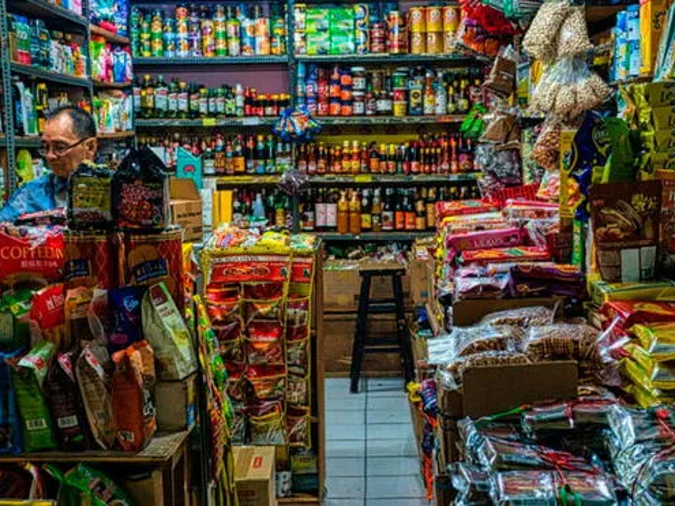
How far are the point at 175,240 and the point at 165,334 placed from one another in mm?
230

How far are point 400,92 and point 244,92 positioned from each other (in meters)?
1.37

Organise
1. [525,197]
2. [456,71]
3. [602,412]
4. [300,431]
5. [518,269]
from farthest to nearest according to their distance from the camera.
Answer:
[456,71] > [525,197] > [300,431] > [518,269] > [602,412]

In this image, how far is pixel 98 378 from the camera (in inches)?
68.6

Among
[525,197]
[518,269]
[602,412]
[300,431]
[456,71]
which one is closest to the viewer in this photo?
[602,412]

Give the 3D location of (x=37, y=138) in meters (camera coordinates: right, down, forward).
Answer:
(-1.83, -0.70, 5.13)

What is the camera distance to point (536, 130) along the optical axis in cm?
472

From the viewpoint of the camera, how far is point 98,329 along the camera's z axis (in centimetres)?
182

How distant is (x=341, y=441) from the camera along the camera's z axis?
4.84 metres

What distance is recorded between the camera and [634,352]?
86.7 inches

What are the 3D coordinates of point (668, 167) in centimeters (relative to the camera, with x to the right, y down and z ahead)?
(110, -28, 275)

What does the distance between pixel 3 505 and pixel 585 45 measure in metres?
3.18

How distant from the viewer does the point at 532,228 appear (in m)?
3.66

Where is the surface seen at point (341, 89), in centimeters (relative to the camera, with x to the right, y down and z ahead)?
(4, -142, 723)

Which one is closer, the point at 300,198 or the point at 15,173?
the point at 15,173

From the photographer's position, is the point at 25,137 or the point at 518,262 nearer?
the point at 518,262

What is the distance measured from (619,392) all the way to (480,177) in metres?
3.79

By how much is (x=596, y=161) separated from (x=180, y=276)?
161 cm

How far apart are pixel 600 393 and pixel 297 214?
535cm

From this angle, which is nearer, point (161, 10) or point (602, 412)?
point (602, 412)

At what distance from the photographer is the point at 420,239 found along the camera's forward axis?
7.03 meters

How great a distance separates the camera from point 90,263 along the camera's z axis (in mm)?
1887

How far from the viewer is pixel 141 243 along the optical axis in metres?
1.89
